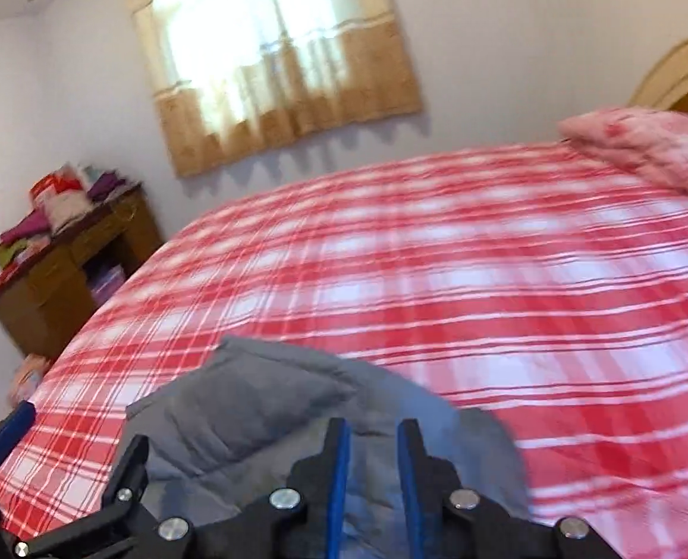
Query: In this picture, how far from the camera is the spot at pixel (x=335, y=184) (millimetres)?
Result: It's 1057 millimetres away.
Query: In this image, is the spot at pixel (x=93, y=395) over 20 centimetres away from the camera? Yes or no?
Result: Yes
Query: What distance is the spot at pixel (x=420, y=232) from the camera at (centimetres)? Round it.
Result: About 60 centimetres from the camera.
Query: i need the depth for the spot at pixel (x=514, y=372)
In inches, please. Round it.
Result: Somewhere near 12 inches.
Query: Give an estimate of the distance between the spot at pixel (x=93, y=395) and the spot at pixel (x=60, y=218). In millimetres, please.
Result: ~1600 millimetres
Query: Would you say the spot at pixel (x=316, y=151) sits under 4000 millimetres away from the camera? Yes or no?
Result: Yes
